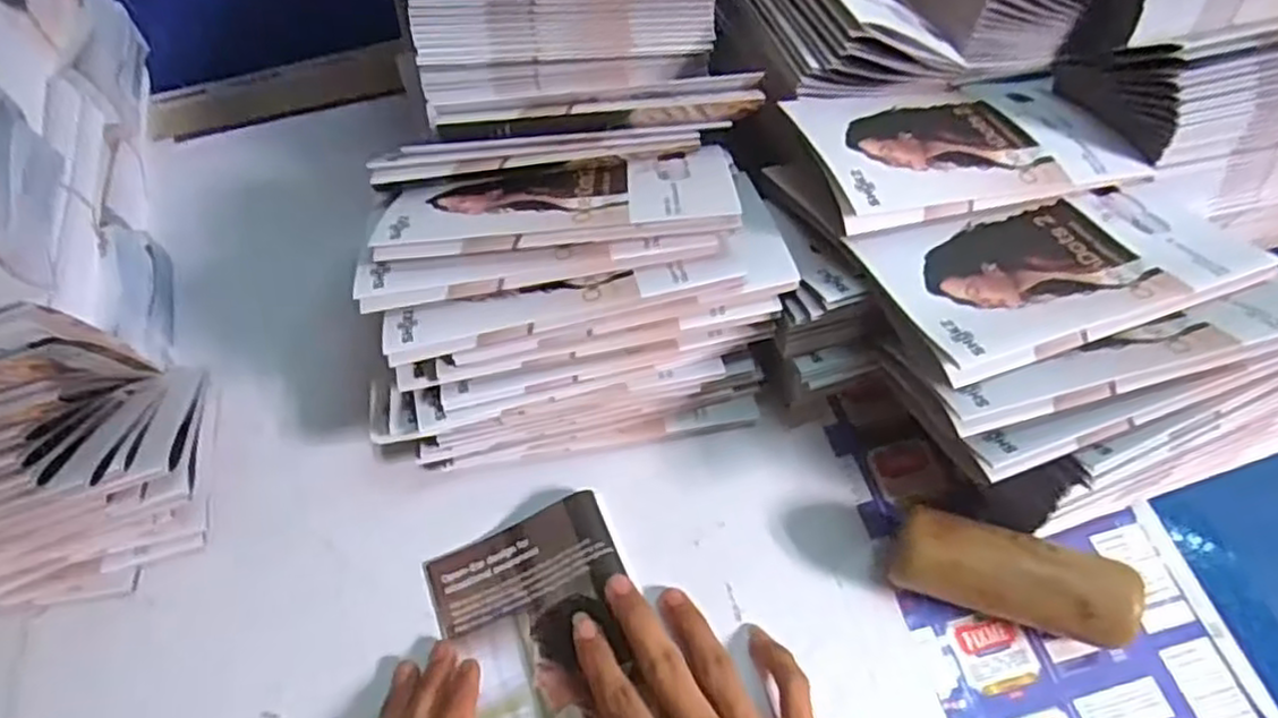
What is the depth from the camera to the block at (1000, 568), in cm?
37.4
